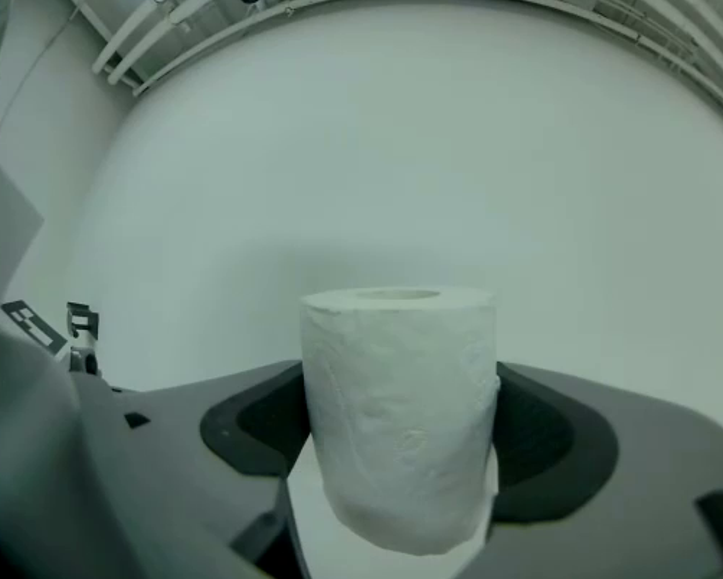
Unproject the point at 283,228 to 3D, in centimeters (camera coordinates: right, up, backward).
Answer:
(-13.7, 10.2, -36.1)

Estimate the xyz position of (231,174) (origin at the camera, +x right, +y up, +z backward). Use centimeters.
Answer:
(-28.8, 23.4, -40.4)

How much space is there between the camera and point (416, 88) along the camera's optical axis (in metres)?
0.338

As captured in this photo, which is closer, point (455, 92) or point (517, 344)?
point (517, 344)

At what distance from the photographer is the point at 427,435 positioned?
0.199 feet

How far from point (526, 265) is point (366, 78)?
521 mm

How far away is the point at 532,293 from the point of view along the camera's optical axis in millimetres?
256

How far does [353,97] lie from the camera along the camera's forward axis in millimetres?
364

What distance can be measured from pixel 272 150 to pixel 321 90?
0.631ft

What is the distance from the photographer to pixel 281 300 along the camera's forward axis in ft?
1.142

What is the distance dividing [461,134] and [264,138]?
409 millimetres

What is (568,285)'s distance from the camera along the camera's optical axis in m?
0.241

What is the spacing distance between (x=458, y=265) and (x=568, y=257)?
18.4cm

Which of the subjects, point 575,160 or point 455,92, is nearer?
point 575,160

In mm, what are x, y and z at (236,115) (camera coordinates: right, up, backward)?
(-338, 424, -427)

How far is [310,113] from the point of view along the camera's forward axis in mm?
379

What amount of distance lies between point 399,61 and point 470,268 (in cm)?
54.1

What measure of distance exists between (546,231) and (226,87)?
92.8 cm

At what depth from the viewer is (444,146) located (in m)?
0.314

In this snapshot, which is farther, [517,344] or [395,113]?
[395,113]

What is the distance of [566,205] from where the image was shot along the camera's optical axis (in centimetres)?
24.9
